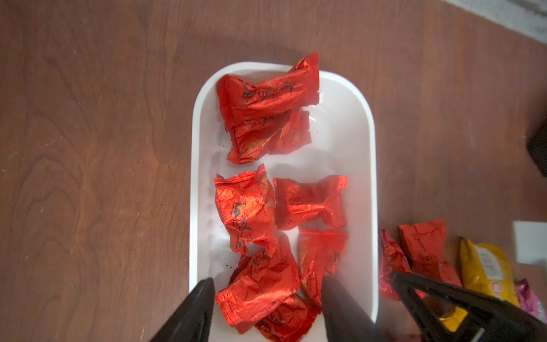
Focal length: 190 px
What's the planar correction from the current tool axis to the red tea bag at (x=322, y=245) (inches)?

To line the gripper up with the red tea bag at (x=322, y=245) in its own frame, it should move 2.1 in right and 2.6 in down.

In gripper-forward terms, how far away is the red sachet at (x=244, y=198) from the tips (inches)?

Approx. 3.6 in.

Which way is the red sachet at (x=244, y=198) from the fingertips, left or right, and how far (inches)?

For the red sachet at (x=244, y=198): 1.0 in left.

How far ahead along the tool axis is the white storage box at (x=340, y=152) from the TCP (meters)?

The white storage box at (x=340, y=152) is 0.156 m ahead.

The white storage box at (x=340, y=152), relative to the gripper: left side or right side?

Right, as far as I can tell.

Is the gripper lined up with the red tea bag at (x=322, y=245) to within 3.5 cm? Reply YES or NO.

NO

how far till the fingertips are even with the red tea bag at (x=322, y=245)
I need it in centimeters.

Looks like 8.6 cm.

